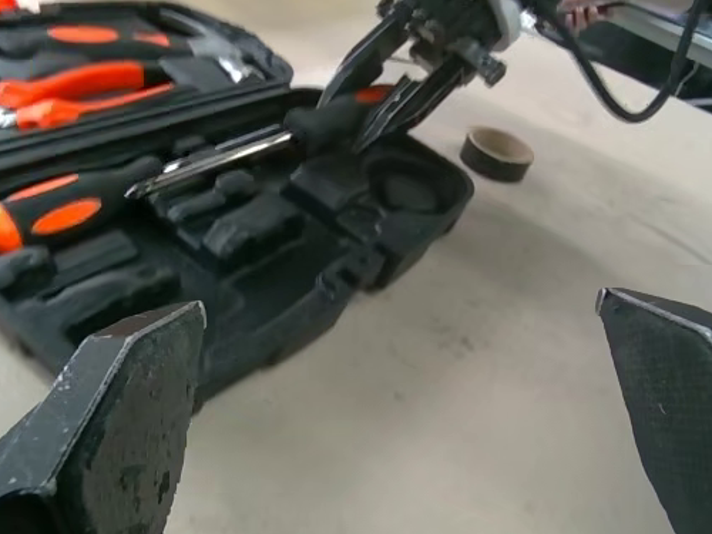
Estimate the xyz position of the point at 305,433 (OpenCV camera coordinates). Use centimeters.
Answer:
(-1.8, 5.9, 19.7)

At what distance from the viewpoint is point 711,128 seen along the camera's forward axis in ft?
1.95

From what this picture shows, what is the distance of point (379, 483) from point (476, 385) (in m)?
0.07

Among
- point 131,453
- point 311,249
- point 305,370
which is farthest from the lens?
point 311,249

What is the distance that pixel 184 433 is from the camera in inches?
3.54

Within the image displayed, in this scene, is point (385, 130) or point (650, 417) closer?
point (650, 417)

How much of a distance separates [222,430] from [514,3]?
0.25 metres

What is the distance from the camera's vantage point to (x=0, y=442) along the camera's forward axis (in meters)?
0.06

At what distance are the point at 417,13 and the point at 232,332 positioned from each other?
190 millimetres

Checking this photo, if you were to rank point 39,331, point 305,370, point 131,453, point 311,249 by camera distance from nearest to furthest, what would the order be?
point 131,453
point 39,331
point 305,370
point 311,249

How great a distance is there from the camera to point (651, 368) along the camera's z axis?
3.20 inches

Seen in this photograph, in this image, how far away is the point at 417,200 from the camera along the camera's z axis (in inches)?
12.15

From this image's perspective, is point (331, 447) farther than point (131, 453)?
Yes

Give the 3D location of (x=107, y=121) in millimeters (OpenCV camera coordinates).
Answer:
(-117, -69, 266)

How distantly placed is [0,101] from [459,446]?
0.849 ft

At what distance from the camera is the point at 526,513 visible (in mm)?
195

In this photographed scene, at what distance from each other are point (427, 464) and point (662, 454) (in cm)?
13.0

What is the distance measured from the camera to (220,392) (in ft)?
0.66

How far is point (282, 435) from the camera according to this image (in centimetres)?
19.5

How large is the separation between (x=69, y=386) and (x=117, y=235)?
17.7cm

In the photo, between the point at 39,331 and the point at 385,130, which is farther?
the point at 385,130

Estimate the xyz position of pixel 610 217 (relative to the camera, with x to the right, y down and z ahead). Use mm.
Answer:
(175, -34, 389)

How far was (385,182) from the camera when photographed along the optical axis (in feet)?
1.02
